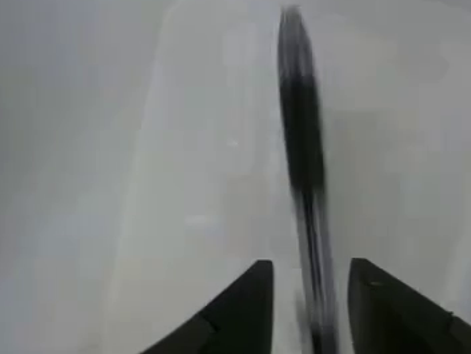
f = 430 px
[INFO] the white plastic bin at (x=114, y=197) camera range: 166 mm
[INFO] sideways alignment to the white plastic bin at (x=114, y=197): Left 72 mm
